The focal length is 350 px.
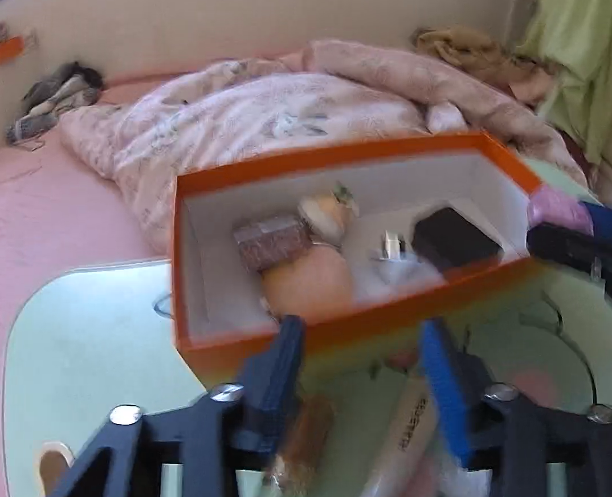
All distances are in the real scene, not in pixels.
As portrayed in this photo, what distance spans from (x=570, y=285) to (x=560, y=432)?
22.4 centimetres

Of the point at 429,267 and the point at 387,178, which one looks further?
the point at 387,178

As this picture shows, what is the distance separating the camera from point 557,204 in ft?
0.427

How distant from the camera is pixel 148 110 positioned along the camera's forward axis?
0.539 m

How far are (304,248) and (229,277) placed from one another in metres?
0.062

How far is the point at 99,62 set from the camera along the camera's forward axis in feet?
3.421

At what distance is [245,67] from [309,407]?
0.675 m

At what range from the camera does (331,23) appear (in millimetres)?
1017

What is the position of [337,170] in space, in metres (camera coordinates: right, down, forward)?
(0.021, -0.055, 0.242)

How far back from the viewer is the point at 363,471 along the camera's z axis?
0.149 m

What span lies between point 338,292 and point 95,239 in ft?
1.917

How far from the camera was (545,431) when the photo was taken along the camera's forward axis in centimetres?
5.3

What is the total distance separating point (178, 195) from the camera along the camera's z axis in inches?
7.97

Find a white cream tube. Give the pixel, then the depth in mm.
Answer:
[398,449], 154 mm

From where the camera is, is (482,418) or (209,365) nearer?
(482,418)

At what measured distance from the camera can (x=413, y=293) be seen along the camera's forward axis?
14.2cm

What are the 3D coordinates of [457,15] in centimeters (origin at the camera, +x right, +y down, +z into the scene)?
(50.8, -83.3, 95.6)

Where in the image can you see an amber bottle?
[304,444]

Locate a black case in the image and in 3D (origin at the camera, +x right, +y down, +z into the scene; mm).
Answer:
[456, 237], at (102, -7, 224)

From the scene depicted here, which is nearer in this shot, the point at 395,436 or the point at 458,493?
the point at 458,493
